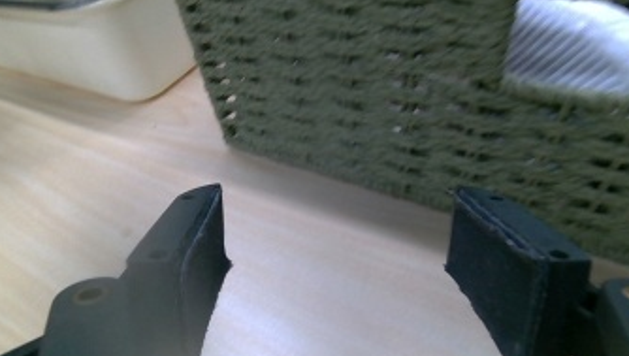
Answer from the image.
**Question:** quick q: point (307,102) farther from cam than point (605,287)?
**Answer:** yes

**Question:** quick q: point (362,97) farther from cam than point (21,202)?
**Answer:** no

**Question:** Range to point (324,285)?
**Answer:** 6.9 inches

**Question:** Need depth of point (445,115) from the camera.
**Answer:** 6.3 inches

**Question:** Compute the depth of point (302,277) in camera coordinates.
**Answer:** 7.1 inches

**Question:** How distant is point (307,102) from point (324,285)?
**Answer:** 3.3 inches

